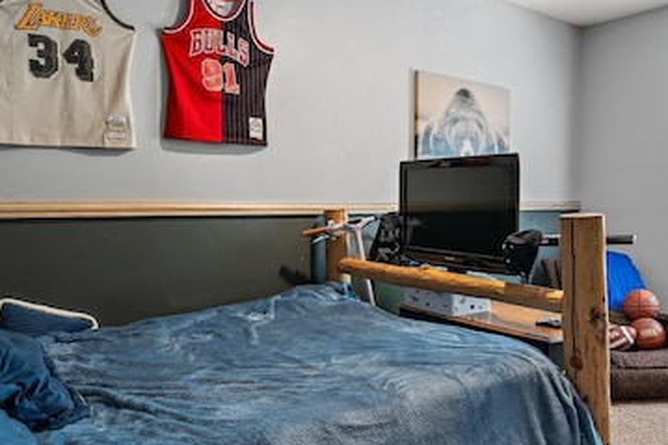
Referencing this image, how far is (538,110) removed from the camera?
4275 millimetres

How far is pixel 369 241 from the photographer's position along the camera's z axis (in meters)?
3.40

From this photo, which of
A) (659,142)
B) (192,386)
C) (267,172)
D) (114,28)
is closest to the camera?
(192,386)

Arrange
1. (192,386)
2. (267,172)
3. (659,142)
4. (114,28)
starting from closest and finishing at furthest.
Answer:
(192,386)
(114,28)
(267,172)
(659,142)

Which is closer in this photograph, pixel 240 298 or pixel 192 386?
pixel 192 386

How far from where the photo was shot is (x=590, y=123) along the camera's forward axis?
450 centimetres

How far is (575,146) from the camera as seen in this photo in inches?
180

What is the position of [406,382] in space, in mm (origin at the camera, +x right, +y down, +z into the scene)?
(202, 435, 1584)

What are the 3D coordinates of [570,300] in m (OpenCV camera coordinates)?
(0.74, 0.24, 1.75)

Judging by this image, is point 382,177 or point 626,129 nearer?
point 382,177

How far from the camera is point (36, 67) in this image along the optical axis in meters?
2.36

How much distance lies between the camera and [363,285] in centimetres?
297

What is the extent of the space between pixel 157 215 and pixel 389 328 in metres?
1.18

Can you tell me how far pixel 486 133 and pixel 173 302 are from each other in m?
2.36

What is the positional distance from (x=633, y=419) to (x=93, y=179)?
2900mm

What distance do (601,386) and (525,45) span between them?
3063mm

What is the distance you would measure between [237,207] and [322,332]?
0.93m

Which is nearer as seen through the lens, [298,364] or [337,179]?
[298,364]

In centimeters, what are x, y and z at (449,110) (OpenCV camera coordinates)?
(75, -72, 370)

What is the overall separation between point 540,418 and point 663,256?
2974 millimetres

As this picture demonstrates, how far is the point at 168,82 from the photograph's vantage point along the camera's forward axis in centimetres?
270

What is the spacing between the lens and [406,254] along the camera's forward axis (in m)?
2.98

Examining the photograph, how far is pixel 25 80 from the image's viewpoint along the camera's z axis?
7.70 feet
